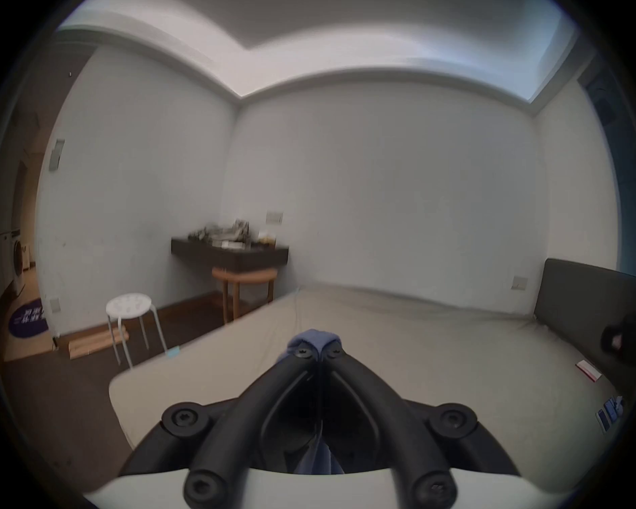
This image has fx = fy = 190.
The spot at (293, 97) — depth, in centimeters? 152.1 cm.
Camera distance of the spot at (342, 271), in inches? 59.3 in.
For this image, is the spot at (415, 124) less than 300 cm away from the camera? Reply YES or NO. YES.
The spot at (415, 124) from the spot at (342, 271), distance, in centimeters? 135.1 cm.
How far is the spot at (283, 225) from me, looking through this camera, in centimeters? 166.8 cm.
